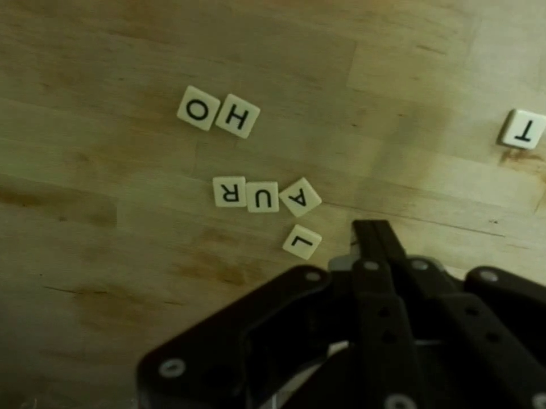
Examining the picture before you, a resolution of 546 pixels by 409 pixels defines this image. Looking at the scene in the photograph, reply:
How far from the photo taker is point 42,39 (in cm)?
21.9

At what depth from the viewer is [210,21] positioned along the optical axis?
0.209 meters

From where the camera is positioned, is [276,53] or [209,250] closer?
[276,53]

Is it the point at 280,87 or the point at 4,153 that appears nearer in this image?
the point at 280,87

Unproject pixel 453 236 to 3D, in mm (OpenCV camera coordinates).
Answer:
(111, 20, 253)

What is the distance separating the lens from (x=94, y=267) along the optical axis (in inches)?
10.98

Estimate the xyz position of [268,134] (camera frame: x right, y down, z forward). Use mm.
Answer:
(-2, -39, 233)

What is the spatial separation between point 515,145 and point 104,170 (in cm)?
23.1

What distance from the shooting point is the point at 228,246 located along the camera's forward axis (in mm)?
265

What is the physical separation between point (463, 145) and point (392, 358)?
0.181 meters

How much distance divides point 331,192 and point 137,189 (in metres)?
0.115

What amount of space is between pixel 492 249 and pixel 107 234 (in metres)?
0.242

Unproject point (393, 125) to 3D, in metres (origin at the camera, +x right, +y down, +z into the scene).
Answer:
(0.066, -0.043, 0.225)

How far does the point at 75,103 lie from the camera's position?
0.761 ft

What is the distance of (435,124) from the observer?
8.82 inches

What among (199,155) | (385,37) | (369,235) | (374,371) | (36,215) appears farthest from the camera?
(36,215)

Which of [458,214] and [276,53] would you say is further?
[458,214]

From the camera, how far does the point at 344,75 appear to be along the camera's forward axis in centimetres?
21.6

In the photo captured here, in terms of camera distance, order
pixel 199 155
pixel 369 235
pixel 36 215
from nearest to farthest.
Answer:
pixel 369 235 → pixel 199 155 → pixel 36 215

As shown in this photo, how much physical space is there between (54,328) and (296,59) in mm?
249

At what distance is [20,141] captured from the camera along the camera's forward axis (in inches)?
9.58

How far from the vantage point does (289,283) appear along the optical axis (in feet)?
0.381

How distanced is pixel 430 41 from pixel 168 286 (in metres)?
0.215
